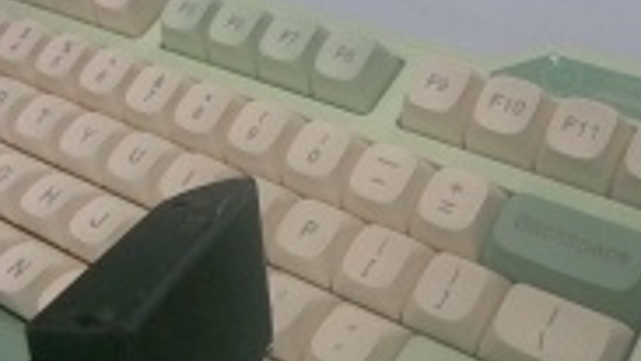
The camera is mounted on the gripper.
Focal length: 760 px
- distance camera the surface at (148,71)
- The camera is 8.8 inches from the surface at (148,71).
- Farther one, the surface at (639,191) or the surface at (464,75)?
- Looks like the surface at (464,75).
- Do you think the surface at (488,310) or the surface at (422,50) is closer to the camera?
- I'd say the surface at (488,310).
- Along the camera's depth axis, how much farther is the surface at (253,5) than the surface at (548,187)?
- Depth difference is 2.3 inches.
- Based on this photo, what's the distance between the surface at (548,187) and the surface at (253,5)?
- ~4.1 inches
